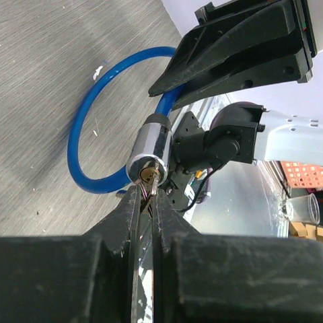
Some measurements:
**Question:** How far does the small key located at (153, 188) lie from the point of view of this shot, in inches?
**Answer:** 5.4 inches

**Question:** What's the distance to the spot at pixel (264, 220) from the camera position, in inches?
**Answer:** 29.2 inches

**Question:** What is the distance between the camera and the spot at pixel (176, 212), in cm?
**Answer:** 10.5 centimeters

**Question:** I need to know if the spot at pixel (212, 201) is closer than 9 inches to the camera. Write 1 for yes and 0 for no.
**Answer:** 0

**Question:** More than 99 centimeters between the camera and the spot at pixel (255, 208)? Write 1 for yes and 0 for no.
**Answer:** 0

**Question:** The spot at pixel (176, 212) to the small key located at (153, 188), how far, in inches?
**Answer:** 1.4 inches

